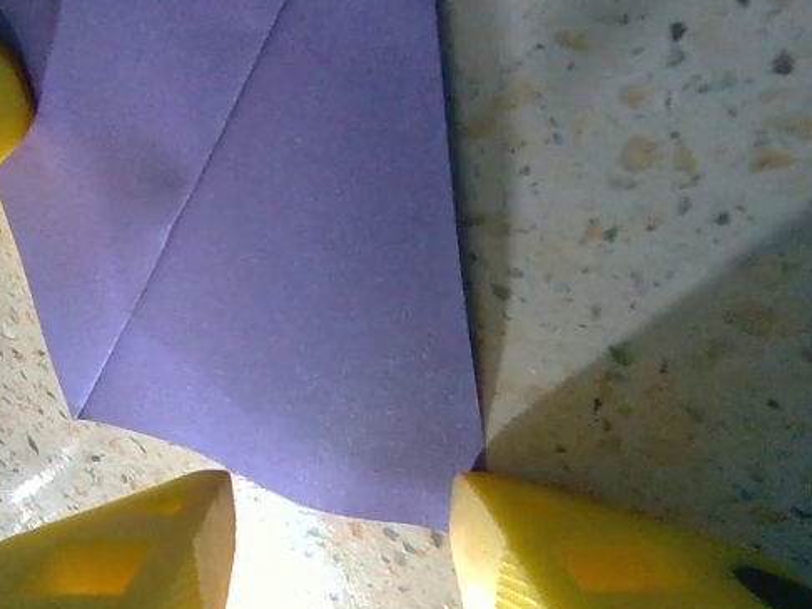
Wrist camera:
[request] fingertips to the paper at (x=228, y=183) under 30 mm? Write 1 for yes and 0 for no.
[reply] 0
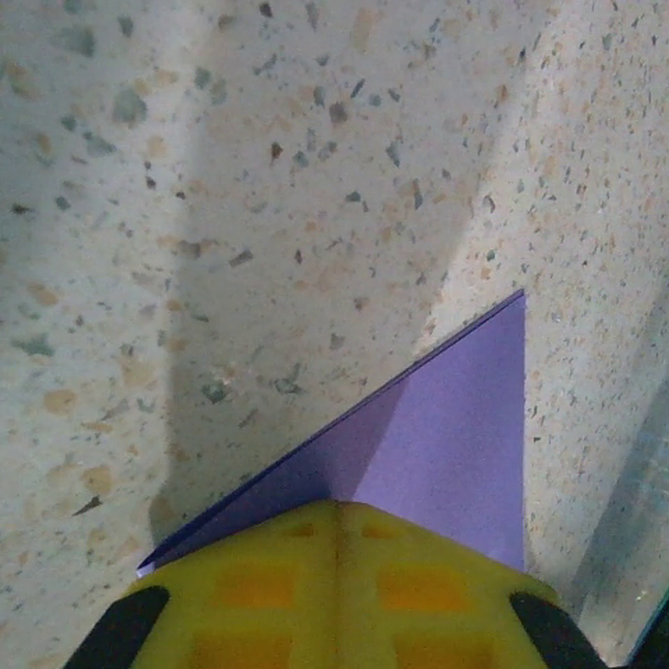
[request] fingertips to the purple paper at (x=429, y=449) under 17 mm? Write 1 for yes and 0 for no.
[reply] 0
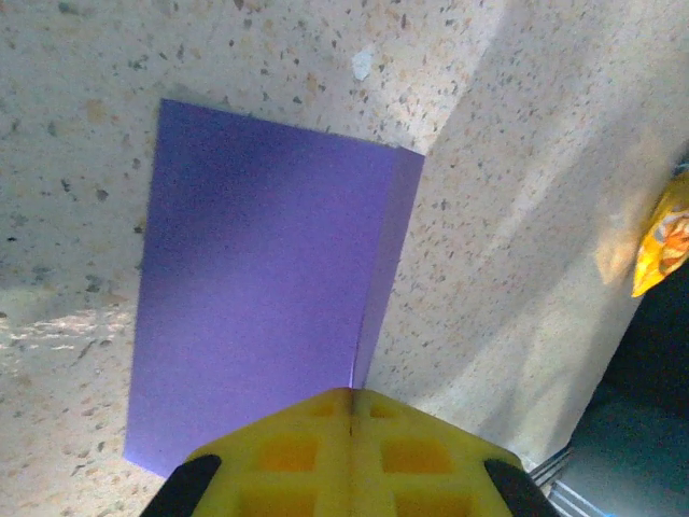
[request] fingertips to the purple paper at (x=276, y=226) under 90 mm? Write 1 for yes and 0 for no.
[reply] 1
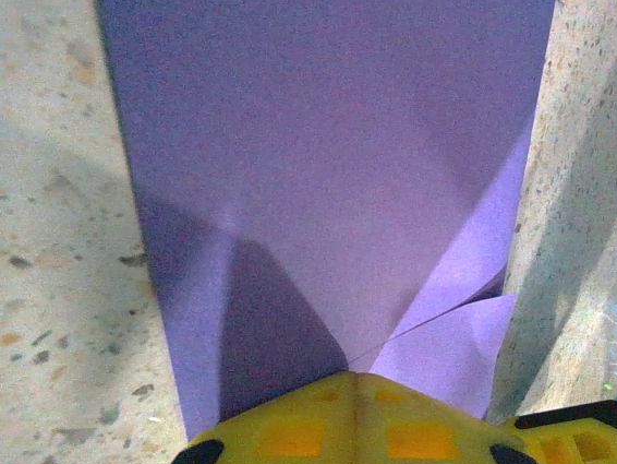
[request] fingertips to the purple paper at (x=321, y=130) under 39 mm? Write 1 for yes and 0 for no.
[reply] 0
